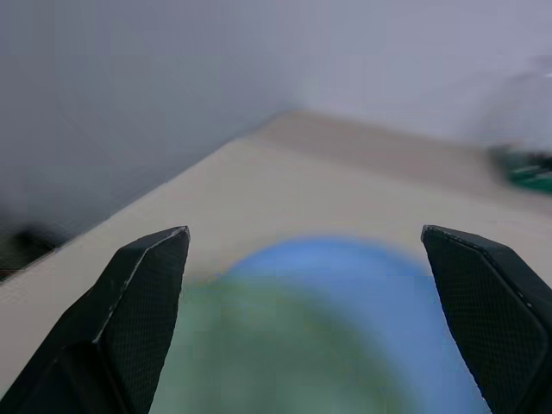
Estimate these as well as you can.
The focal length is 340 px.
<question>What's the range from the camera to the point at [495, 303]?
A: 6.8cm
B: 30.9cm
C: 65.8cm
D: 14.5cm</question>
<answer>A</answer>
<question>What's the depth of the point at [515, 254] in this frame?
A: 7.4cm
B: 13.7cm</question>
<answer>A</answer>
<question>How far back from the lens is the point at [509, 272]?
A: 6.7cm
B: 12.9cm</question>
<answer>A</answer>
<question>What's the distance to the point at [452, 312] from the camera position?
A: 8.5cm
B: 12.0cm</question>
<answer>A</answer>
